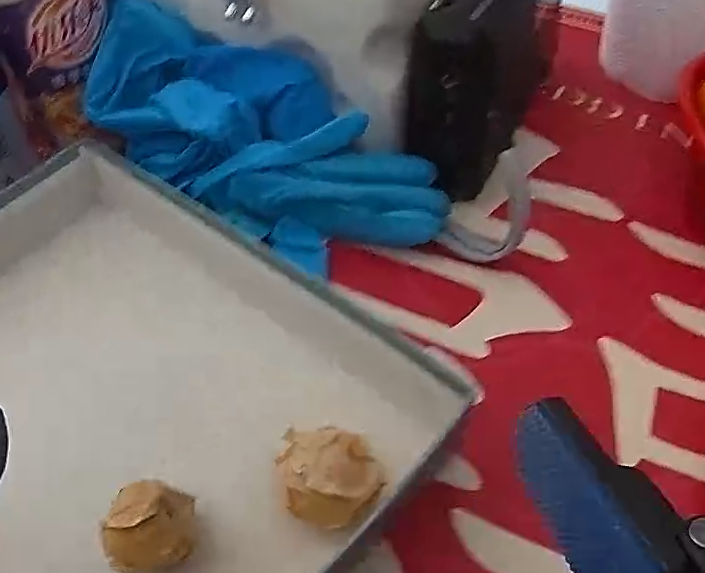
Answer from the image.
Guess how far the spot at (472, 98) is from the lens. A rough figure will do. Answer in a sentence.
In this image, the depth of the spot at (472, 98) is roughly 23 cm.
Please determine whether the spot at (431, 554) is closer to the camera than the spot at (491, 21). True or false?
true
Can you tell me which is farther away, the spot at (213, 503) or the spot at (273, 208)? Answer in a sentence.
Between the spot at (213, 503) and the spot at (273, 208), the one lying at greater depth is the spot at (273, 208).
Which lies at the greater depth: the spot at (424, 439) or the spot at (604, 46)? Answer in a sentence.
In terms of distance to the camera, between the spot at (424, 439) and the spot at (604, 46) the larger belongs to the spot at (604, 46).
